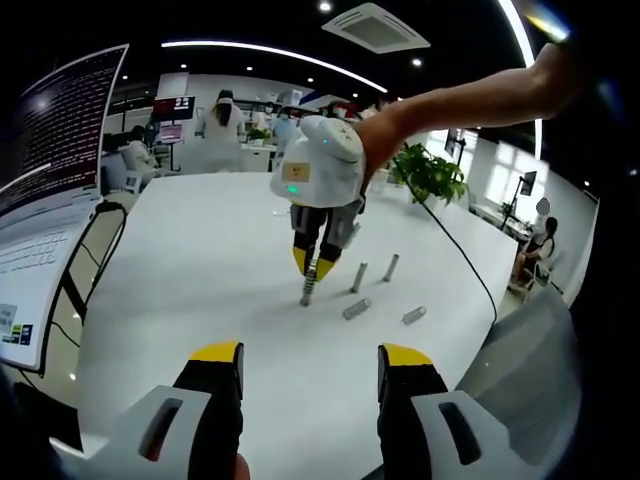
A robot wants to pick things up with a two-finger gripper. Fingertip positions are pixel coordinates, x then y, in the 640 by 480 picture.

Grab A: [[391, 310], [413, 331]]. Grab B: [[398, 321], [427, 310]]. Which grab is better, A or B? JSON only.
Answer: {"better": "B", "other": "slips"}

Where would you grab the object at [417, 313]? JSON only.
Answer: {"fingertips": [[404, 303], [426, 327]]}

